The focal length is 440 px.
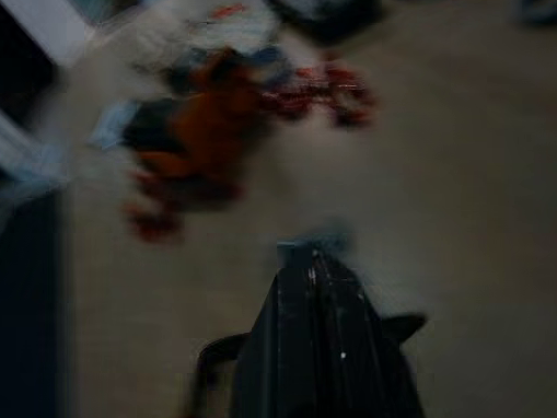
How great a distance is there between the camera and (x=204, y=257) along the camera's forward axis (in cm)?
40.1

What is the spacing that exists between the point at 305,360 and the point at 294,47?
1.865 ft

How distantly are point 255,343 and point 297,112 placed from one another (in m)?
0.432

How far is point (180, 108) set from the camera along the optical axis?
426mm

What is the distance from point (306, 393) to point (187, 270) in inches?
13.72

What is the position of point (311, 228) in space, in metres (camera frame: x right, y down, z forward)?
(0.028, 0.017, 0.368)

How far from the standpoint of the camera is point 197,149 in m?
0.432

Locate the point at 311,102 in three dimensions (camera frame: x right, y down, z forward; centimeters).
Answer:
(3.6, -11.8, 48.6)

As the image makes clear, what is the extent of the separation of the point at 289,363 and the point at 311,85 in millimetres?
460

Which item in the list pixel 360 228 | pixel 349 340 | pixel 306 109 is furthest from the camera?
pixel 306 109

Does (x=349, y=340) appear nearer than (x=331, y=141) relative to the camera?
Yes

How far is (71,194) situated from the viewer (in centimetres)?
59.2

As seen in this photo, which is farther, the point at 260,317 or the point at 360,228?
the point at 360,228

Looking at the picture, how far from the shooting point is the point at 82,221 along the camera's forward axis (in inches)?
20.99

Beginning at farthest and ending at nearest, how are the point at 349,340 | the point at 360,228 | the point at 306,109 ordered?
the point at 306,109
the point at 360,228
the point at 349,340

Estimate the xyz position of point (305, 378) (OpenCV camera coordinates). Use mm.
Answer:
(4, 26, 66)

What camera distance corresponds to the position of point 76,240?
51.3 cm

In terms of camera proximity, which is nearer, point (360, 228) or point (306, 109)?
point (360, 228)

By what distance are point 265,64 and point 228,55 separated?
0.109 meters

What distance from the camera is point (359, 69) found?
0.487 meters

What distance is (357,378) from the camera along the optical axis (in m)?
0.066

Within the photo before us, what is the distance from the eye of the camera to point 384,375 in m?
0.068

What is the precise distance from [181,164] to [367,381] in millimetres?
395
